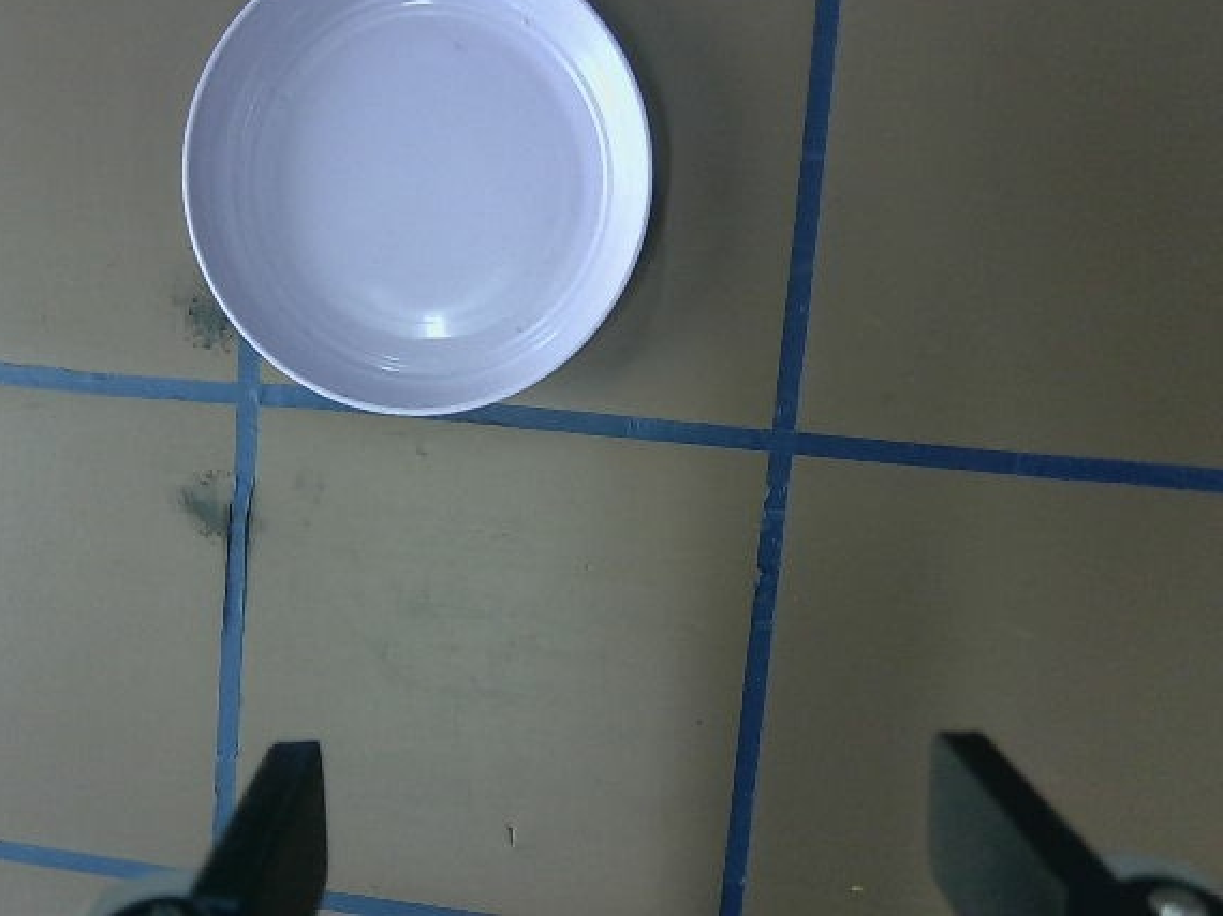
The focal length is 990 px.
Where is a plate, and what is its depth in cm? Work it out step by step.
Pixel: (419, 138)
Endpoints: (183, 171), (651, 171)
Size in the image = 651 − 183 = 468 px
Actual size ≈ 19.6 cm
Depth = focal length × actual size ÷ size in the image = 990 × 19.6 ÷ 468 = 41.5 cm
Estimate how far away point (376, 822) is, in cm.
46.2
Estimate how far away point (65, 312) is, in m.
0.456
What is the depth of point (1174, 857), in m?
0.423
